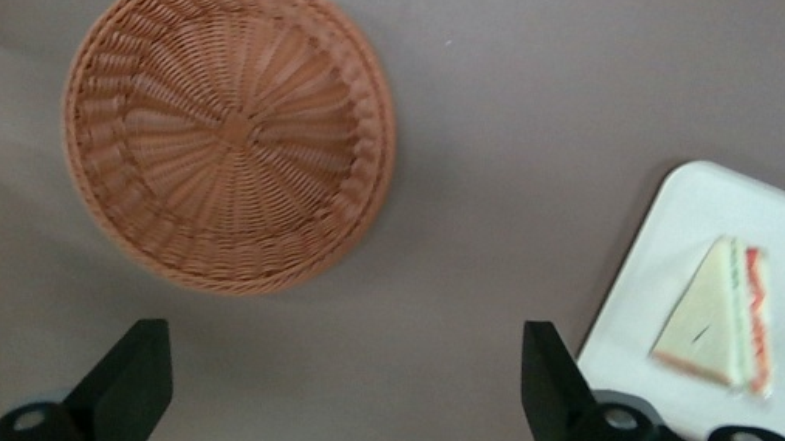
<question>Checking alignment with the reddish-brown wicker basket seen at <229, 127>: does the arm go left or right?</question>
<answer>left</answer>
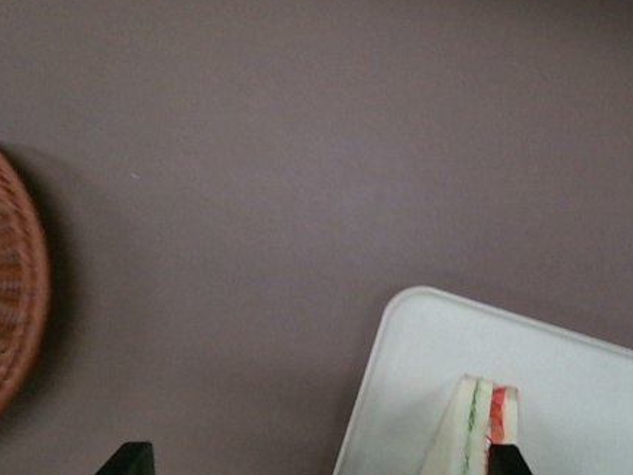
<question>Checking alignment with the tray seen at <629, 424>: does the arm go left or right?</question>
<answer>right</answer>
